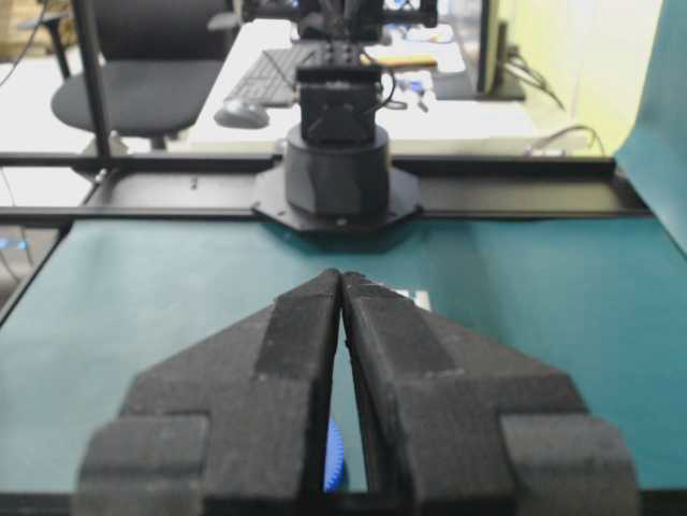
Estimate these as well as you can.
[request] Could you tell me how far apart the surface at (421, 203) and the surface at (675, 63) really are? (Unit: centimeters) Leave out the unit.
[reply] 30
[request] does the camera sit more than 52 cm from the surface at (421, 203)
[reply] Yes.
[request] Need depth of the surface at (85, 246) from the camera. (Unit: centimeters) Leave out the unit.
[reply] 72
